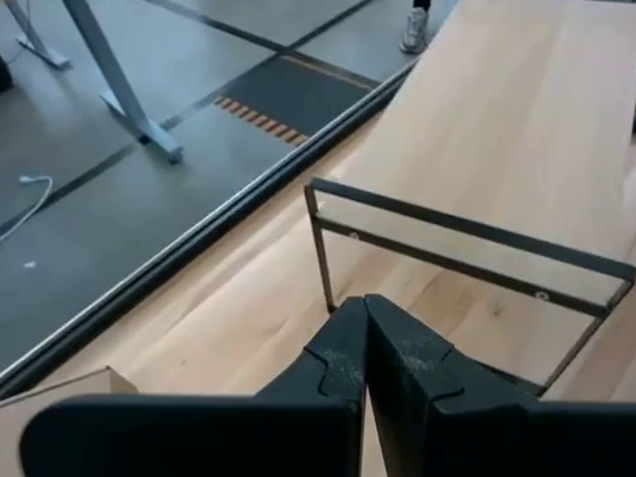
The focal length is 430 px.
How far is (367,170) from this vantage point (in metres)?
0.35

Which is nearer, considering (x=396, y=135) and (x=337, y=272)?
(x=396, y=135)

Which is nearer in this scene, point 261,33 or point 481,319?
point 481,319

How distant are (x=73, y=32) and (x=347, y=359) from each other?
12.042 ft

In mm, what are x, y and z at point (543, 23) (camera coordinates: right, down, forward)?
(243, -231, 458)

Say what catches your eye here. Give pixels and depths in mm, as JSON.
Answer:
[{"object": "shelf", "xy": [516, 119], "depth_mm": 365}]

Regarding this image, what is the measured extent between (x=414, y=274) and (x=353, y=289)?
2.61 inches

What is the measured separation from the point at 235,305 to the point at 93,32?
173.7 centimetres

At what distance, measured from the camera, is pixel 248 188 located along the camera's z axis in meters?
0.55

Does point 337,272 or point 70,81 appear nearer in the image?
point 337,272

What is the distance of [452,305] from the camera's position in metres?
0.42

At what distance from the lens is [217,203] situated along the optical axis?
171.4 centimetres

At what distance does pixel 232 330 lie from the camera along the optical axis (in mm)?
438

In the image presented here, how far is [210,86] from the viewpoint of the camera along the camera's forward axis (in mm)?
2296

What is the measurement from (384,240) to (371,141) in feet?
0.36

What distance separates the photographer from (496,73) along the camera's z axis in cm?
41.2

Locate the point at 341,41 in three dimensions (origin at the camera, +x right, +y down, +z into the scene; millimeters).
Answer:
(131, -1112, 2429)

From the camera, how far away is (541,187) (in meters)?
0.31
